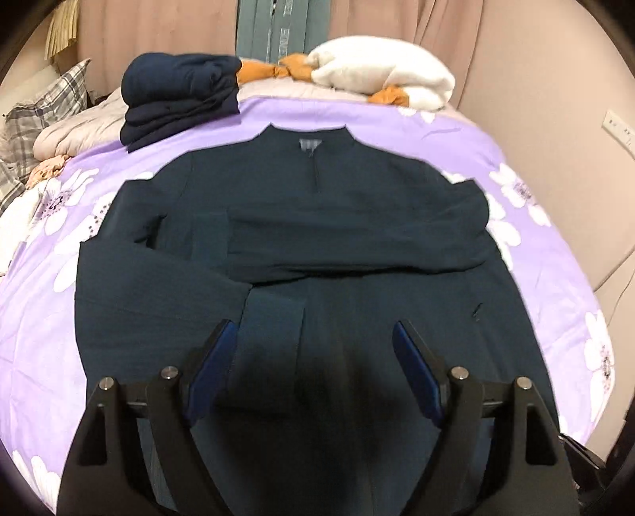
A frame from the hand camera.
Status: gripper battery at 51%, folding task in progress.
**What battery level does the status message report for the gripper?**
51%

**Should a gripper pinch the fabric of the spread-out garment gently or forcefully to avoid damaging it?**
Gently

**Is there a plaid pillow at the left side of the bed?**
Yes, a plaid pillow is at the left side.

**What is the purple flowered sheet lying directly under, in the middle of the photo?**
A dark long-sleeved garment

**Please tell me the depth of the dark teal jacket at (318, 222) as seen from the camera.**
It's roughly 0.255 metres from the lens.

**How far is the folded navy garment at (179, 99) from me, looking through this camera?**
Its depth is about 0.396 metres.

